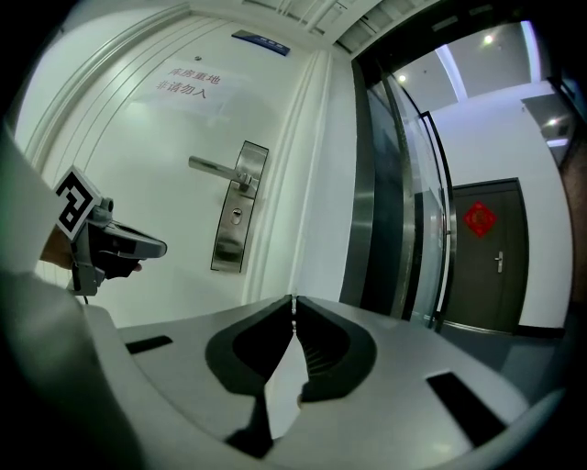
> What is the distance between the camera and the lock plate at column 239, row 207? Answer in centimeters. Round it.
31
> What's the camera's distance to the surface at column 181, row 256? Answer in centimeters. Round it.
25
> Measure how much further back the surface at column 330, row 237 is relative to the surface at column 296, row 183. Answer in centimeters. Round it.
5
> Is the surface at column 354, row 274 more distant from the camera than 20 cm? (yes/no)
Yes.
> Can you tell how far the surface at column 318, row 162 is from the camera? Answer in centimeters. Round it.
36
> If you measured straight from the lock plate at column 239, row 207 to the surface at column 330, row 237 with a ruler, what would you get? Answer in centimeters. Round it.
25
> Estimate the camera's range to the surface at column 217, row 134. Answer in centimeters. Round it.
29
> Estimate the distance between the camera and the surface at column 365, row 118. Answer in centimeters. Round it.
45
